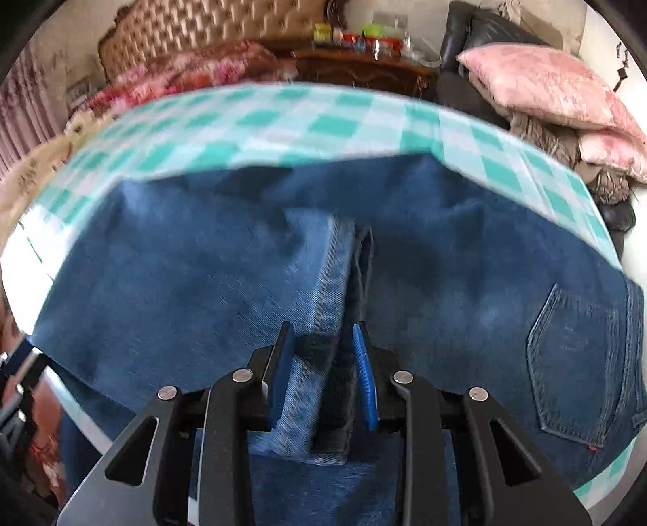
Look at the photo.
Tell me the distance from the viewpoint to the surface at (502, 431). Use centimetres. ~4.6 cm
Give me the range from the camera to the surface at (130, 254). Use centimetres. ~15.1 cm
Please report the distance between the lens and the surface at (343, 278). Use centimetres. ~13.6 cm
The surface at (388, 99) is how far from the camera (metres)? ~0.349 m
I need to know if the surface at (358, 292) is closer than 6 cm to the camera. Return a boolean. false
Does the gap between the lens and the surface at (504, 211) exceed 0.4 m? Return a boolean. false
